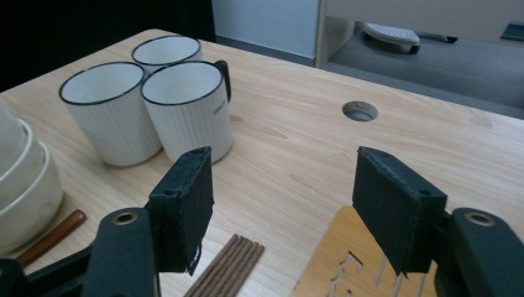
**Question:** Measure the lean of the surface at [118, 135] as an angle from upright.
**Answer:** 2 degrees.

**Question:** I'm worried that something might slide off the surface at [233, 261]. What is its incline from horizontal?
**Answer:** 2 degrees.

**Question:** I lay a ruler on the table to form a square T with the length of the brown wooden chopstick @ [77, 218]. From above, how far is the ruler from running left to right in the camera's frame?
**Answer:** 38 degrees.

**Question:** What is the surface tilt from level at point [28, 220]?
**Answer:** 74 degrees.

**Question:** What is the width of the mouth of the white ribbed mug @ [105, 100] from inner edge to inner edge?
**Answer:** 8cm.

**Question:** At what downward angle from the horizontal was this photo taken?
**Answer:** 44 degrees.

